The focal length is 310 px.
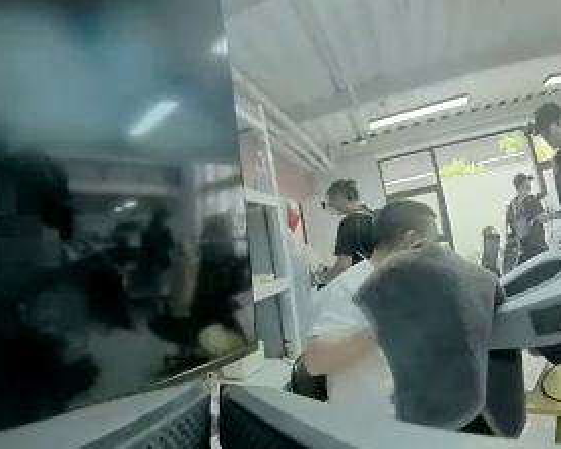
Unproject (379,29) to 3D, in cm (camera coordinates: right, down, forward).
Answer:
(98.4, -182.0, 265.9)

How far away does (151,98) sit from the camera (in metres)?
0.356

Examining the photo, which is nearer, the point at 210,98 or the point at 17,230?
the point at 17,230

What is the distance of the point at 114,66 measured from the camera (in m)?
0.314

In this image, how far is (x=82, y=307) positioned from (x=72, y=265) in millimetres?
45

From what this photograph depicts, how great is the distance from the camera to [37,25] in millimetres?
235

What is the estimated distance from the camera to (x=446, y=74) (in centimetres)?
342.0

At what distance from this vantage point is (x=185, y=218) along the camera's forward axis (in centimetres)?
38.3

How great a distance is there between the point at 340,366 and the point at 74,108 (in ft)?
2.894

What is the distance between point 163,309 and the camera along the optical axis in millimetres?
340

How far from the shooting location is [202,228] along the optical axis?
15.94 inches

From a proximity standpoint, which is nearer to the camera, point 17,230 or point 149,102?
point 17,230

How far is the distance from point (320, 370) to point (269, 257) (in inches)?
38.13

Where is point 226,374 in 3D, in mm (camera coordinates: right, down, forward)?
(-238, 722, 1354)

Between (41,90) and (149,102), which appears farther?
(149,102)

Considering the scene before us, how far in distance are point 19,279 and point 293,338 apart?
166.0cm

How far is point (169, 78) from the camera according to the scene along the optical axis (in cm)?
38.4
